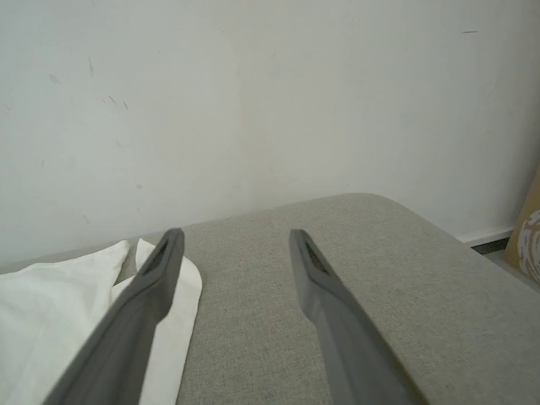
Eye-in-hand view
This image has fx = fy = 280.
Q: I'd like to know which is nearer the camera: the spot at pixel x=13, y=45 or the spot at pixel x=536, y=106. Answer in a sentence.
A: The spot at pixel x=13, y=45 is closest.
Q: the spot at pixel x=443, y=237 or the spot at pixel x=535, y=219 nearer to camera
Tell me briefly.
A: the spot at pixel x=443, y=237
Q: Find the real distance, not the image one, between the spot at pixel x=535, y=219 and the spot at pixel x=336, y=364. Tell me briefly.
A: Best guess: 0.888m.
